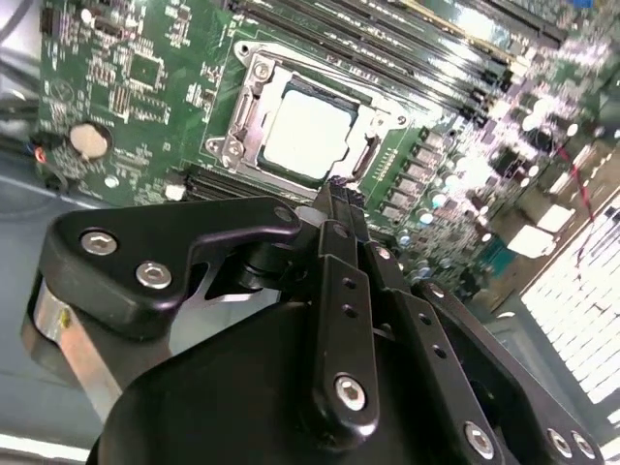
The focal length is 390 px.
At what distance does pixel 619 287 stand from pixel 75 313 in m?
0.231

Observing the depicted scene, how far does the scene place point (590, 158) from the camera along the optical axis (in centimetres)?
21.7

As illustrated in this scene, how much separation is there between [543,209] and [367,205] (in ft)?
0.339

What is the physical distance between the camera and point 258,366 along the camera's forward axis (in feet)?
0.223

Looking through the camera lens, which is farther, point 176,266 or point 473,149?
point 473,149

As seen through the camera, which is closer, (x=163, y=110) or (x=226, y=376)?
(x=226, y=376)

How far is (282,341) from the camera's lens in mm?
76

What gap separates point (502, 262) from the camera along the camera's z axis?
0.864 feet

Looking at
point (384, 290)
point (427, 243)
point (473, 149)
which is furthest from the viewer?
point (427, 243)

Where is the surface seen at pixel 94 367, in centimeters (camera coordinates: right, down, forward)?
(-3.7, 2.4, 6.7)

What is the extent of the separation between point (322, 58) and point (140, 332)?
172mm

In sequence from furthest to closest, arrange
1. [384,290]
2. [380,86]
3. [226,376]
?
1. [380,86]
2. [384,290]
3. [226,376]

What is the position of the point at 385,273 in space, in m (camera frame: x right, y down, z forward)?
(0.022, 0.012, 0.110)

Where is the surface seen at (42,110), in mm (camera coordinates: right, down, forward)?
(-149, -67, 213)

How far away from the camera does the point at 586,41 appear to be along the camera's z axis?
198mm

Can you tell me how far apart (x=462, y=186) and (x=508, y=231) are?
3.9cm

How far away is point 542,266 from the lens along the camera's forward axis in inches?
9.26

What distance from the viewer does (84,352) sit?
6.8cm

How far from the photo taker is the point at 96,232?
74 millimetres

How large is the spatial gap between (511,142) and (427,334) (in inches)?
7.30

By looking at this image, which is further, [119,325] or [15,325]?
[15,325]

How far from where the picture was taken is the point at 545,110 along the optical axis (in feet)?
0.703

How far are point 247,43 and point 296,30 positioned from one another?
0.085 feet
